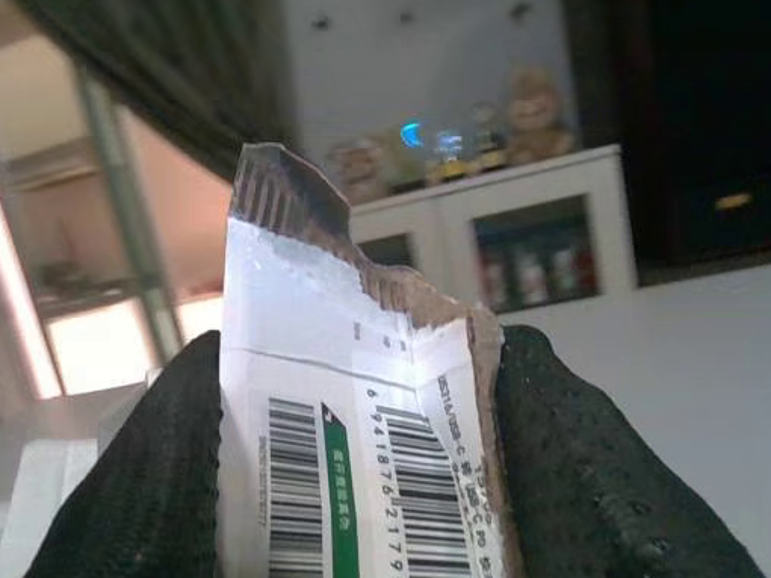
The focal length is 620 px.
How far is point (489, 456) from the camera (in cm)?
8.9
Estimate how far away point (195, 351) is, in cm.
9.9
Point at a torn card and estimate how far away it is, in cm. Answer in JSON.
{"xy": [348, 483], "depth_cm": 8.9}
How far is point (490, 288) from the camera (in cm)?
126.4
